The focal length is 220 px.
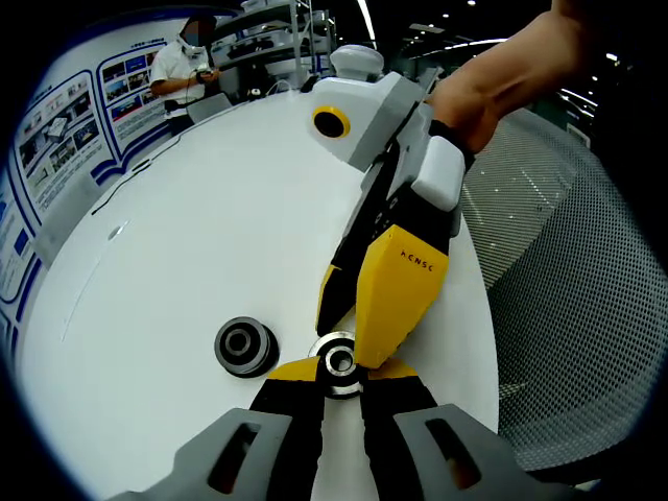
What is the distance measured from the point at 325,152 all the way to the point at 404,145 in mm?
289

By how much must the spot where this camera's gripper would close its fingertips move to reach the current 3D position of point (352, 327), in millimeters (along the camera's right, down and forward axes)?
(7, -6, 39)

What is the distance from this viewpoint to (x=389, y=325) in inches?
2.79

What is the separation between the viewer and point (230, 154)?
405 mm

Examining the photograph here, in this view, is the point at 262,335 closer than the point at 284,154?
Yes

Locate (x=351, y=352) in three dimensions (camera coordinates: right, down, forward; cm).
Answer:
(0.8, 5.8, 12.3)

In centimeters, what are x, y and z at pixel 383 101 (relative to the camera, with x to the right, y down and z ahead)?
(2.6, -8.9, 10.3)

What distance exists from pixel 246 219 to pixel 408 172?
21.3cm

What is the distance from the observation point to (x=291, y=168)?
322 millimetres

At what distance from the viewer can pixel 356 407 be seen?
0.12m

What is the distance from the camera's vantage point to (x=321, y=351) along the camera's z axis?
0.13m

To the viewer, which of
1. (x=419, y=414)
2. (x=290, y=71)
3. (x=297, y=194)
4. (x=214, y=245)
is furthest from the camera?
(x=290, y=71)

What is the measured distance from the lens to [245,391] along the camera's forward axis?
0.12 metres

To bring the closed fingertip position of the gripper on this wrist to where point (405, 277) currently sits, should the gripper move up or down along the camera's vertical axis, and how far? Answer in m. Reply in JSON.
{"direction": "up", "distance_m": 0.051}

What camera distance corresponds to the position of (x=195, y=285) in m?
0.18

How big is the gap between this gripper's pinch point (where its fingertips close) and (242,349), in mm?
69

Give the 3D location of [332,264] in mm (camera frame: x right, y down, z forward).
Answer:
(-4, 6, 157)

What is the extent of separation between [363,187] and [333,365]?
0.433 ft

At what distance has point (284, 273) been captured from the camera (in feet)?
0.62

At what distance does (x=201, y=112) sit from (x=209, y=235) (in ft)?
4.60

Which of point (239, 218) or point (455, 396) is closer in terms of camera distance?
point (455, 396)

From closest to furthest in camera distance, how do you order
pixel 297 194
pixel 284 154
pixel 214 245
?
pixel 214 245, pixel 297 194, pixel 284 154

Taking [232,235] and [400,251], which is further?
[232,235]

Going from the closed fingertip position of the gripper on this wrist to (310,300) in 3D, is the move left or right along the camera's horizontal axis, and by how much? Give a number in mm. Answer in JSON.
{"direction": "left", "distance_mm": 25}

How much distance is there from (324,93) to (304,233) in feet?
0.45

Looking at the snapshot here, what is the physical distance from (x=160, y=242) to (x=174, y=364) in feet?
0.61

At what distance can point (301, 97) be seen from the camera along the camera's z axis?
899 mm
